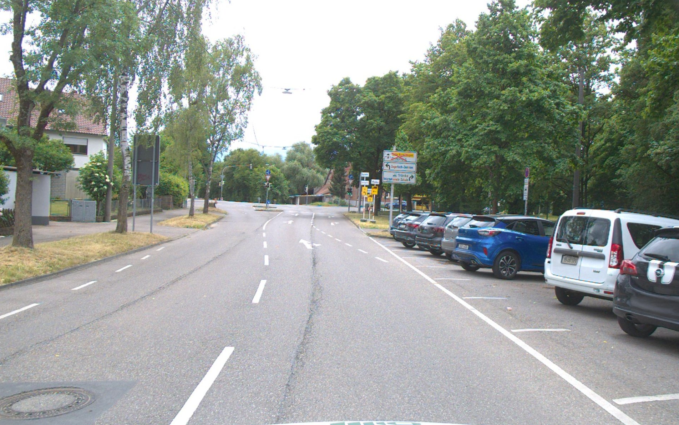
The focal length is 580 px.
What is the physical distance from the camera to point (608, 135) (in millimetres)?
31294

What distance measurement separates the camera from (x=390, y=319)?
8072 millimetres

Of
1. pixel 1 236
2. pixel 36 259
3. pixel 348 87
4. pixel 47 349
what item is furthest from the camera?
pixel 348 87

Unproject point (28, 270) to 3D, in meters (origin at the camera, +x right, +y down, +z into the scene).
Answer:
(-6.77, 1.21, 12.61)

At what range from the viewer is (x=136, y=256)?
59.5 feet

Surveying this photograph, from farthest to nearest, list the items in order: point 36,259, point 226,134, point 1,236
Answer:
point 226,134 > point 1,236 > point 36,259

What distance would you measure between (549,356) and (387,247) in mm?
15643

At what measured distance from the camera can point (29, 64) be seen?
15.9m

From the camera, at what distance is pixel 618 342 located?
7.08m

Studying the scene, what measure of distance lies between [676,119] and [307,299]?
14.9 metres

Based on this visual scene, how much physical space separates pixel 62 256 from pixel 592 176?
3104cm

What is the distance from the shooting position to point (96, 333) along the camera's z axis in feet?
23.8

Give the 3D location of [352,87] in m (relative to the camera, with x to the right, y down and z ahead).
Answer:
(1.27, -11.62, 56.17)

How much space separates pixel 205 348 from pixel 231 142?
42.4 meters

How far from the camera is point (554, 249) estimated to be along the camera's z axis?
994cm

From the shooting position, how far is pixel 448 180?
30722 millimetres

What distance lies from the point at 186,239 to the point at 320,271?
12992 mm

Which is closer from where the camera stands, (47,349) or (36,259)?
(47,349)

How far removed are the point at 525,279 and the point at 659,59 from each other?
21.3 feet

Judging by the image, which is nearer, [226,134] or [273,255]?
[273,255]

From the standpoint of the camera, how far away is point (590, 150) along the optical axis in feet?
105

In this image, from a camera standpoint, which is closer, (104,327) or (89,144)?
(104,327)

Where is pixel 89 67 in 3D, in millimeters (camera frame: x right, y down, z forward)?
(-6315, -3489, 14619)
